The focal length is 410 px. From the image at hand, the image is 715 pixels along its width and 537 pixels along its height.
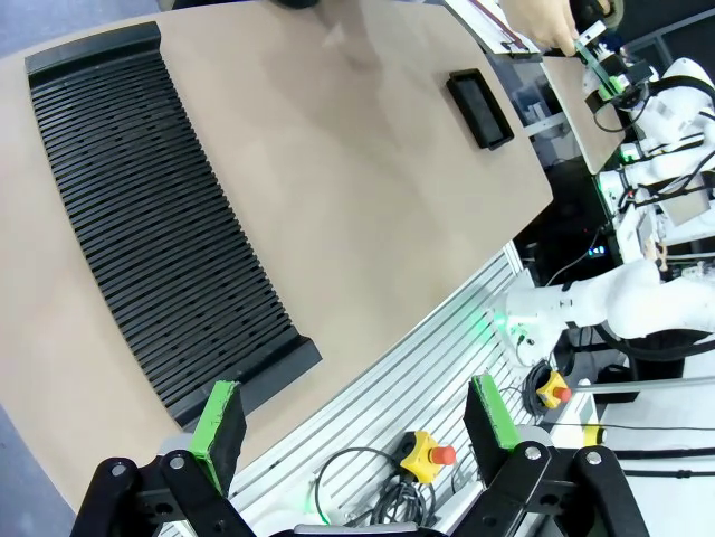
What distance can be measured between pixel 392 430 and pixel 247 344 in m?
0.43

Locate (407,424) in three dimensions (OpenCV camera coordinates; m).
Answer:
(0.102, 0.304, 0.781)

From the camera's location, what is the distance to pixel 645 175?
1544 millimetres

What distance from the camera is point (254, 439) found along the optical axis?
0.44 meters

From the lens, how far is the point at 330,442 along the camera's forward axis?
2.200ft

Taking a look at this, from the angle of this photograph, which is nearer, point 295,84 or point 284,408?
point 284,408

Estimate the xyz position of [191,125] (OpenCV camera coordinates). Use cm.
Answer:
(-20.2, -18.1, 44.4)

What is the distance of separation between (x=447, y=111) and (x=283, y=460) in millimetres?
736

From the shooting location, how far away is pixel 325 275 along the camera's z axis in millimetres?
546

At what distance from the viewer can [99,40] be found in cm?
35.8

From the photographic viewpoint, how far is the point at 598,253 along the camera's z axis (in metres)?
2.44

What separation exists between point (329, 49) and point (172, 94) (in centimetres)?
30.9

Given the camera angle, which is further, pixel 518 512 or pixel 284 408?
pixel 284 408

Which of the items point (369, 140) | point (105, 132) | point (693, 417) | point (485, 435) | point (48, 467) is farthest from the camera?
point (693, 417)

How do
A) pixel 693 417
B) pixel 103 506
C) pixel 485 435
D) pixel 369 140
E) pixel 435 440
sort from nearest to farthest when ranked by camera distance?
pixel 103 506, pixel 485 435, pixel 369 140, pixel 435 440, pixel 693 417

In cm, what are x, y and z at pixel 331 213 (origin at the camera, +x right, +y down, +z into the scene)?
(-3.7, -8.7, 56.9)

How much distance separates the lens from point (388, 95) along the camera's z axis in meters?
0.69

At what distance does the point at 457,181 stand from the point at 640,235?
1872mm

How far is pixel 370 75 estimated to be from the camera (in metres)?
0.67

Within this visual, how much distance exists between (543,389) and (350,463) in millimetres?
650

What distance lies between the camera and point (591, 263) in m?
2.50

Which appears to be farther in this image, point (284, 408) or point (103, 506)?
point (284, 408)

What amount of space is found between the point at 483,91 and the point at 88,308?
0.90m
